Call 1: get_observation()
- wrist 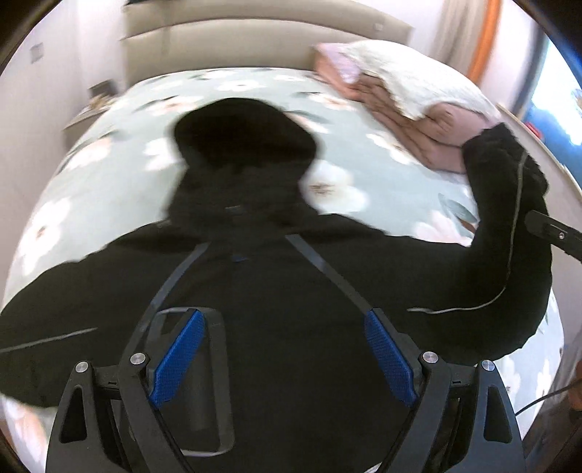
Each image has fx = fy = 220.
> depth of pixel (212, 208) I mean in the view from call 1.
Estimated at 30.3 centimeters.
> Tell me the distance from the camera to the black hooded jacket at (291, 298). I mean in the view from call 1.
Somewhere near 25.6 centimeters.
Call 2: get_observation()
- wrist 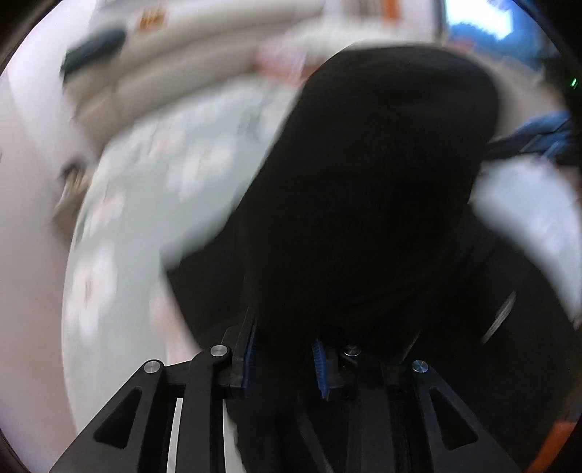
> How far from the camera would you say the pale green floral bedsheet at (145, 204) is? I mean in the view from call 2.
I'd say 41.8 centimeters.
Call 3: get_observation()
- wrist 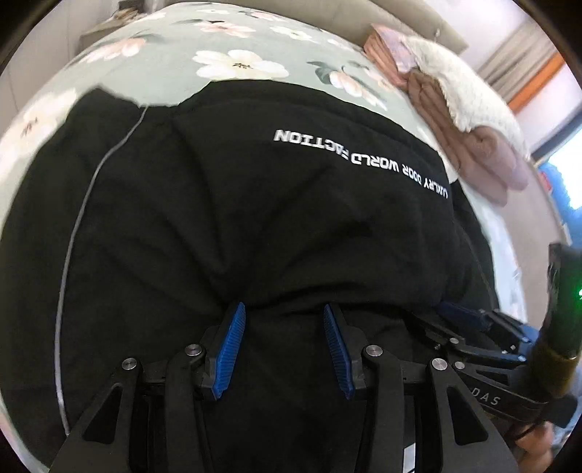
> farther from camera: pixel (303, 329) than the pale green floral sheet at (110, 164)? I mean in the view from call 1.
Nope.
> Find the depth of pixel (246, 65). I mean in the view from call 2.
It's about 108.8 centimeters away.
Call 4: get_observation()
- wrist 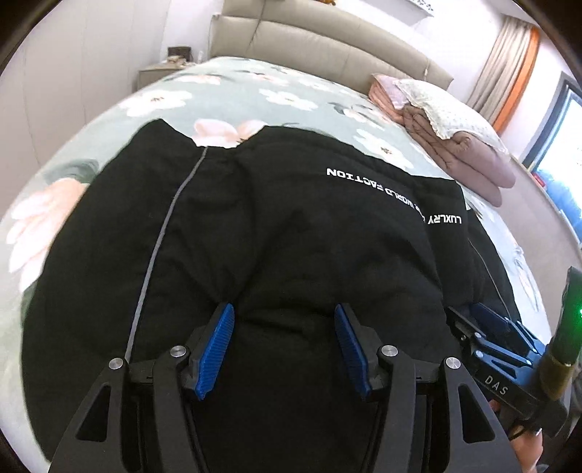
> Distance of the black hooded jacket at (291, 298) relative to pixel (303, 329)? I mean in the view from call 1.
I get 3.9 centimeters.
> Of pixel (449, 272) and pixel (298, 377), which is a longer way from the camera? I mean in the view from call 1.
Pixel (449, 272), it's more distant.
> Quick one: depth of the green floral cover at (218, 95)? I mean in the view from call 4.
Roughly 48.3 centimeters.
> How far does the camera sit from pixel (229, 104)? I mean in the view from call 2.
It's about 78.2 centimeters away.
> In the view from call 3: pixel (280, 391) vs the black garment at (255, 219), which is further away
The black garment at (255, 219) is more distant.
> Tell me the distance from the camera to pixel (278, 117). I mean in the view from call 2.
About 57.8 centimeters.
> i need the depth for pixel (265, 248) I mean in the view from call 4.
Approximately 12.7 centimeters.
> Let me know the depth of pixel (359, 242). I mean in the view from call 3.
Pixel (359, 242) sits about 12.4 centimeters away.
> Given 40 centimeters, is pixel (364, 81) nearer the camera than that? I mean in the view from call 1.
Nope.
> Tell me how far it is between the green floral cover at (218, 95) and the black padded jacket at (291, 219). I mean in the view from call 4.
56.2 centimeters
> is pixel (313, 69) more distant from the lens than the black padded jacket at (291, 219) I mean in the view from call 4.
Yep.
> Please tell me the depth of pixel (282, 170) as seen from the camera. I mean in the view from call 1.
35.6 centimeters.
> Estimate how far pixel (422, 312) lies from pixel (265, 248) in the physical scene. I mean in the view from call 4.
10.8 centimeters or so.
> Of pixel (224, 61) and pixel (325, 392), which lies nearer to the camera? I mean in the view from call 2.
The nearer one is pixel (325, 392).
